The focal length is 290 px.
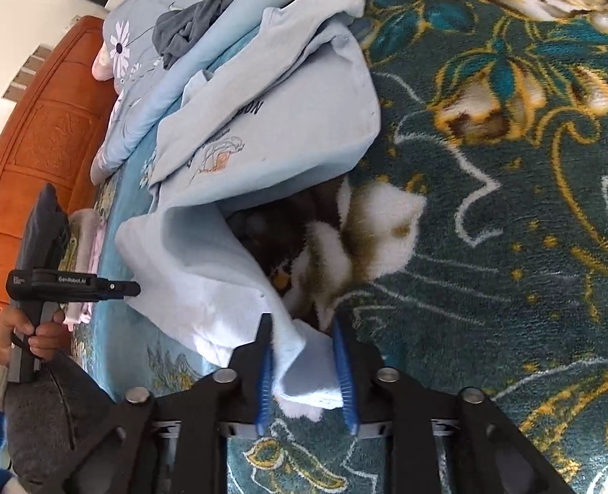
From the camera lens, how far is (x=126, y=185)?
1.905 ft

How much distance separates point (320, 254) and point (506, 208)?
94 millimetres

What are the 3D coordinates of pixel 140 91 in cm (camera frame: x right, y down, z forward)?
(-46.6, -44.8, 63.1)

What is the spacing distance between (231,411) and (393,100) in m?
0.162

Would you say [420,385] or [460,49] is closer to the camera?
[420,385]

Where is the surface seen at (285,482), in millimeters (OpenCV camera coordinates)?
(-10, 137, 124)

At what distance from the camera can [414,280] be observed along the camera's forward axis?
0.113 metres

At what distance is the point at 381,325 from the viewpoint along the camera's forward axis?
0.117 m

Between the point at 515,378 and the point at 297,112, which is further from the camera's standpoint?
the point at 297,112

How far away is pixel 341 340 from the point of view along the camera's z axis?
0.098 metres

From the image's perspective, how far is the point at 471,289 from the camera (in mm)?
95

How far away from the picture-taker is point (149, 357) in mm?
276

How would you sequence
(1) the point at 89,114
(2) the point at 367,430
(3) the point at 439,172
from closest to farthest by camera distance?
(2) the point at 367,430
(3) the point at 439,172
(1) the point at 89,114

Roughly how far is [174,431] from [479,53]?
209mm

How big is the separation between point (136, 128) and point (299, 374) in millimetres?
668

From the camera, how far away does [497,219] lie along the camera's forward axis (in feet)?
0.305

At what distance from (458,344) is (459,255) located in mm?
35

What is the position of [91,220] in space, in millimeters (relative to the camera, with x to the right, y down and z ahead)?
(-575, -73, 616)

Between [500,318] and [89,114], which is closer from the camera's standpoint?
[500,318]

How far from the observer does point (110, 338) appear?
1.333 feet

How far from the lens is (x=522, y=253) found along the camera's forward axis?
0.272 ft

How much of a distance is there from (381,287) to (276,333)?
0.165ft

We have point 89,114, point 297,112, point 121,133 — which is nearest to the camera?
point 297,112
